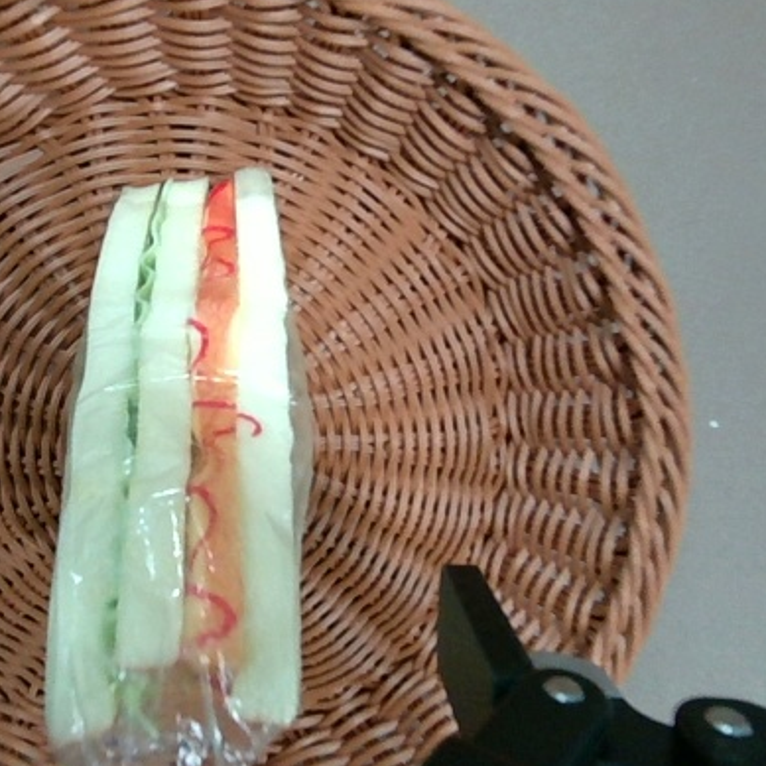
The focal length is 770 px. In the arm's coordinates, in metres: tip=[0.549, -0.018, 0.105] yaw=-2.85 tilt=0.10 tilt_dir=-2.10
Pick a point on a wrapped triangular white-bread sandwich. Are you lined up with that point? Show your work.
Wrapped triangular white-bread sandwich: pixel (186, 481)
Going straight down, the gripper lands at: (220, 575)
Error right in the image ≈ -0.007 m
Error up in the image ≈ 0.021 m
Image right, in the arm's axes = (cos(yaw), sin(yaw)) = (cos(-2.85), sin(-2.85)) = (-0.958, -0.287)
Image up, in the arm's axes = (-sin(yaw), cos(yaw)) = (0.287, -0.958)
Move = error right × image right + error up × image up = -0.007 × (-0.958, -0.287) + 0.021 × (0.287, -0.958) = (0.013, -0.018) m
Target = tip + move = (0.549, -0.018) + (0.013, -0.018) = (0.562, -0.036) m
Length of the move = √(0.013² + (-0.018)²) = 0.022 m
Lined up (within 0.02 m)? 0.022 ≥ 0.02, so no
